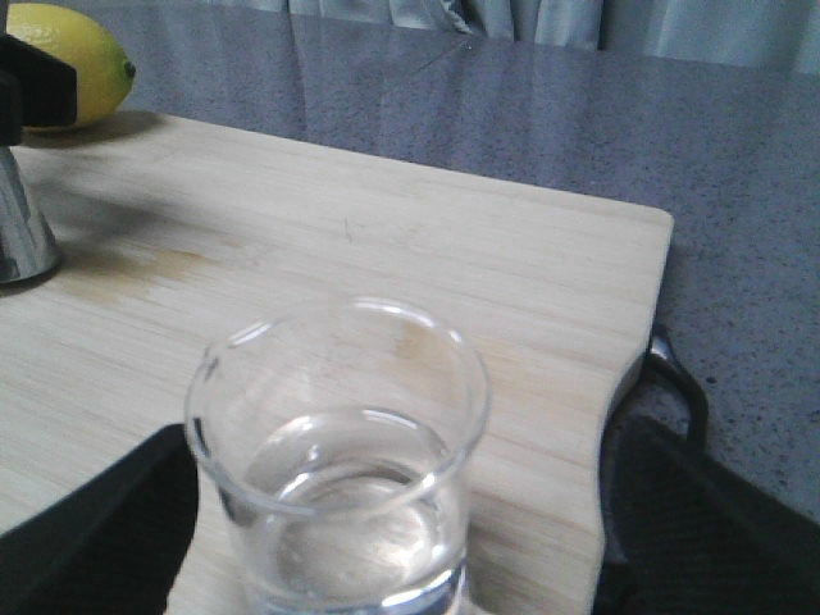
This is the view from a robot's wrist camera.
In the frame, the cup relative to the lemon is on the right.
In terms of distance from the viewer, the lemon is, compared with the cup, farther.
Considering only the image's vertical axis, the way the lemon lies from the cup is up.
